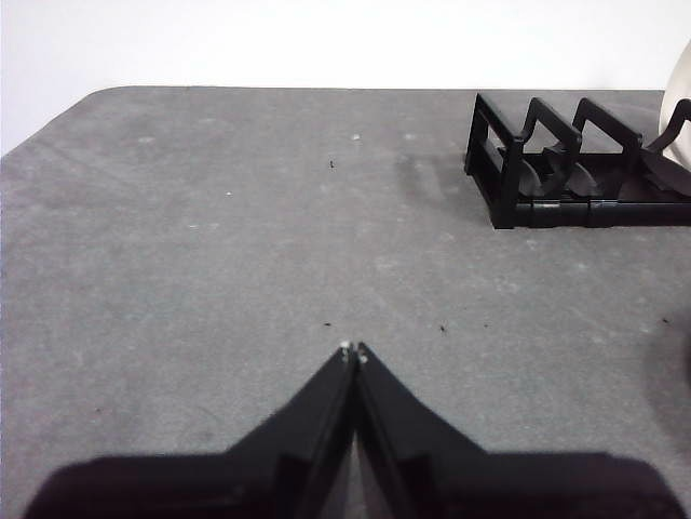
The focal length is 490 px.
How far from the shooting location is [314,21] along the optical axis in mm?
695

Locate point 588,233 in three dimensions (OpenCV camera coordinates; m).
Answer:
(0.196, -0.023, 0.410)

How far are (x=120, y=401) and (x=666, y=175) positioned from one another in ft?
1.601

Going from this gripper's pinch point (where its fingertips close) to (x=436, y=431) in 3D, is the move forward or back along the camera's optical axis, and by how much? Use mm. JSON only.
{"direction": "back", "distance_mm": 48}

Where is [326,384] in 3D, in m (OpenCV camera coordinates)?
(-0.006, 0.026, 0.104)

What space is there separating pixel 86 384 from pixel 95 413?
0.023 meters

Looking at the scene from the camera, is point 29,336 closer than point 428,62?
Yes

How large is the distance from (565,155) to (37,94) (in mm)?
726

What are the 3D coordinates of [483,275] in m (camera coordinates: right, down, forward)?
(0.095, 0.011, 0.359)

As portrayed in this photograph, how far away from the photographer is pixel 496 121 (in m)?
0.426

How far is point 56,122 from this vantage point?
1.941 ft

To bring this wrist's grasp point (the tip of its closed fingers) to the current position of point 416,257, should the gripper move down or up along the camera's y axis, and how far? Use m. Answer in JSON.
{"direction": "up", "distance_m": 0.029}

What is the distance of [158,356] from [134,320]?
0.039 metres

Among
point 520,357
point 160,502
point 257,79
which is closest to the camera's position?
point 160,502

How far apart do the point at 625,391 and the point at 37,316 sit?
0.354 m

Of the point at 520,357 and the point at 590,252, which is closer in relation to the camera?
the point at 520,357

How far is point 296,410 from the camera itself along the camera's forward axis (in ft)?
0.304

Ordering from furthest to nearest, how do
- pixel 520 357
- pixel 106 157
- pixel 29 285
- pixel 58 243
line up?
1. pixel 106 157
2. pixel 58 243
3. pixel 29 285
4. pixel 520 357

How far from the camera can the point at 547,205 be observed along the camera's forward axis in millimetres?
406

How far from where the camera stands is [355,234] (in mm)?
399

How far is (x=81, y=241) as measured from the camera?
38.0cm

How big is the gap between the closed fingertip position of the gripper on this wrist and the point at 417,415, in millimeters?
44

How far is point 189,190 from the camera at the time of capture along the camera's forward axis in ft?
1.491

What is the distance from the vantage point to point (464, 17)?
0.704m

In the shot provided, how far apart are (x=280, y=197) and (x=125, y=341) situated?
0.200 meters

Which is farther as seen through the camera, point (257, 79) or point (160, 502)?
point (257, 79)

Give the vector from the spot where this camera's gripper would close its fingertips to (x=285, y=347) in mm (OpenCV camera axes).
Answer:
(-41, 25, 161)
